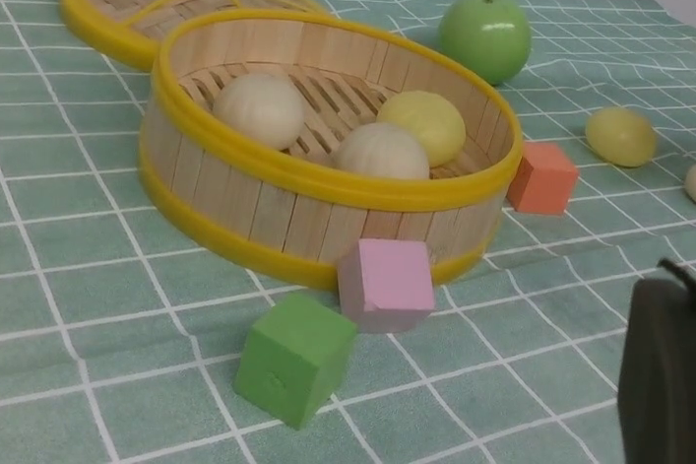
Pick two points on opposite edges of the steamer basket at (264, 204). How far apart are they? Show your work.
Real span ≈ 19.3 cm
Edges: (149, 103), (501, 202)
Span in pixels = √((501 − 149)² + (202 − 103)²) = 366 px
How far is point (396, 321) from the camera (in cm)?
41.1
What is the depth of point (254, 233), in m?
0.432
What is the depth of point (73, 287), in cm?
39.0
